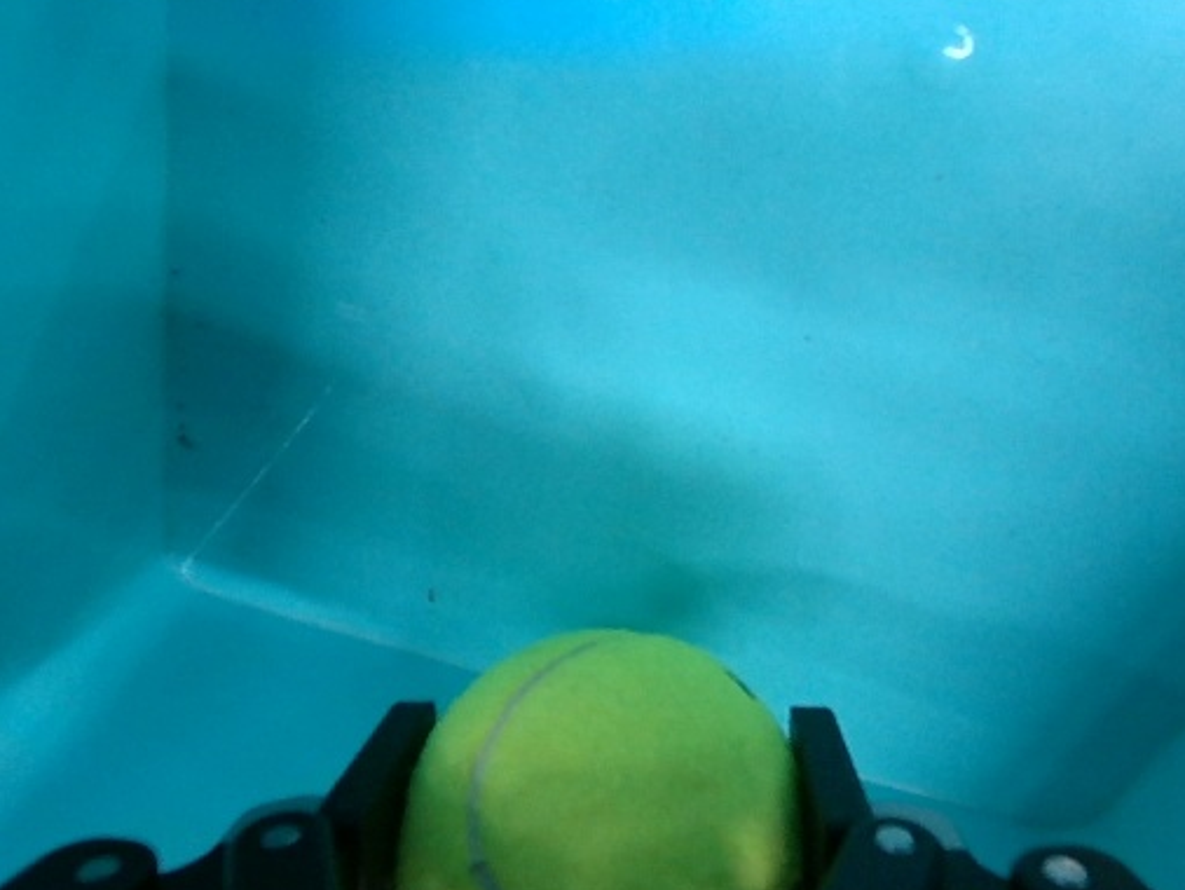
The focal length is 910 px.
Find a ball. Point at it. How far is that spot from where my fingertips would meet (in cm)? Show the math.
Where the fingertips would meet: pixel (618, 748), depth ≈ 16.4 cm
Ball: pixel (605, 802), depth ≈ 12.2 cm
Ahead = object depth − fingertip depth = 12.2 − 16.4 = -4.2 cm
Right of the fingertips ≈ 0.1 cm
Down from the fingertips ≈ -0.8 cm
Total distance = √(ahead² + right² + down²) = √((-4.2)² + 0.1² + (-0.8)²) = 4.3 cm
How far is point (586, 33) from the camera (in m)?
0.134
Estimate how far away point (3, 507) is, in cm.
13.9
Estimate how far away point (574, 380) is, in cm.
16.5
